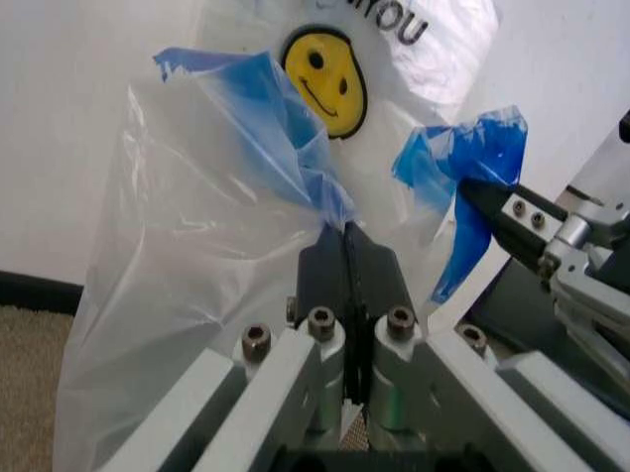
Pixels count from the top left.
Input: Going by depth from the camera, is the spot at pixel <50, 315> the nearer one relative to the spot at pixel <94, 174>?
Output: nope
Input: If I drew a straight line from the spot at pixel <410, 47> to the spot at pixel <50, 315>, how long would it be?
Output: Looks like 58.0 centimetres.
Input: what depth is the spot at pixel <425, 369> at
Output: Roughly 7.5 centimetres from the viewpoint.
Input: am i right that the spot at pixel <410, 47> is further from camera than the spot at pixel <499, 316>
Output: nope
